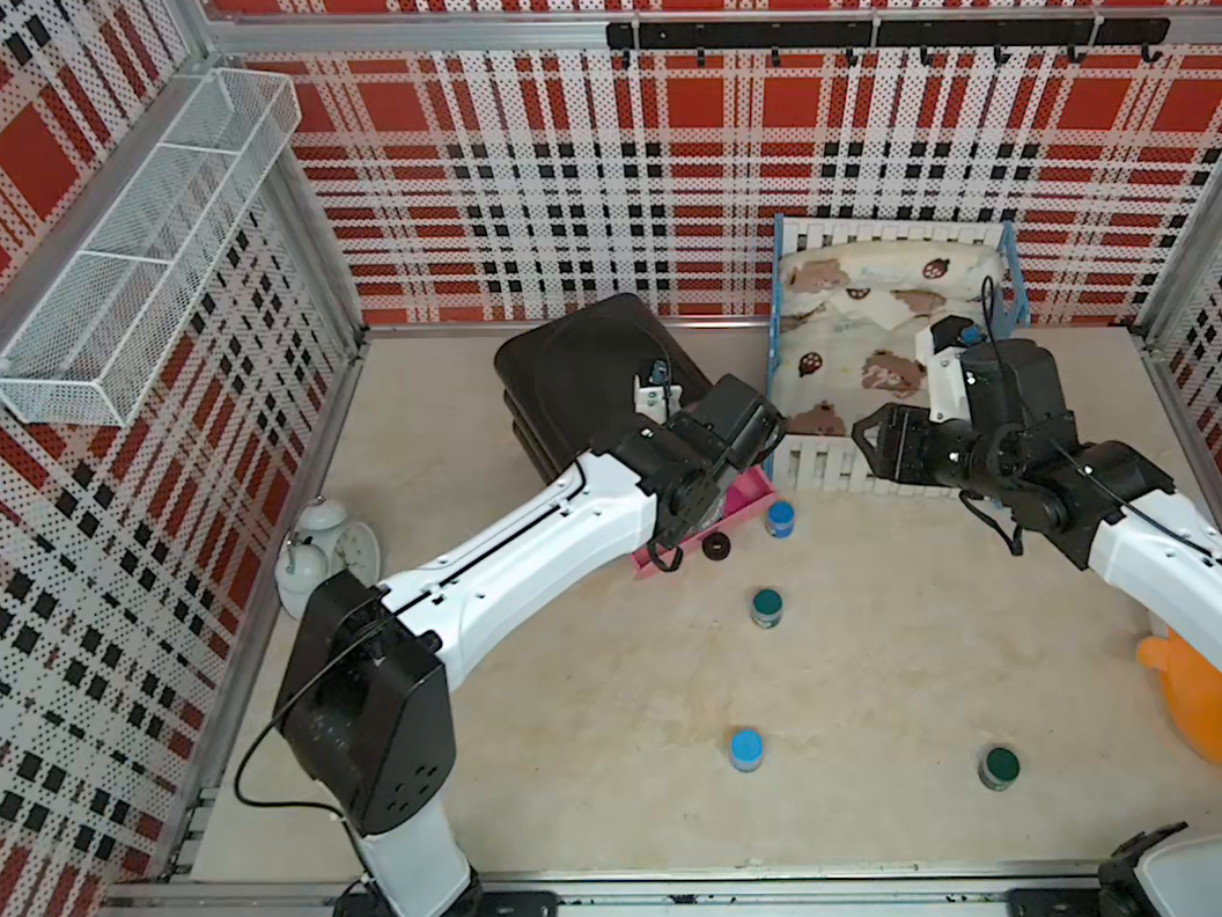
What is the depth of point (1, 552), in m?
0.672
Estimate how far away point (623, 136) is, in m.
1.053
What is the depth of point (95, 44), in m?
0.777
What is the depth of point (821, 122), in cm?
103.8
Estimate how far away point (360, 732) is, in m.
0.451
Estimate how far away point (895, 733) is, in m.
0.874
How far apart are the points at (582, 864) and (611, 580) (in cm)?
29.4
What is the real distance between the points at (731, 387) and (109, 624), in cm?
63.0
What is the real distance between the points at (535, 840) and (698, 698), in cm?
20.5
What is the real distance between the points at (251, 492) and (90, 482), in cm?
26.9
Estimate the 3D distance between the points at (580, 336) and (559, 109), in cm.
28.1
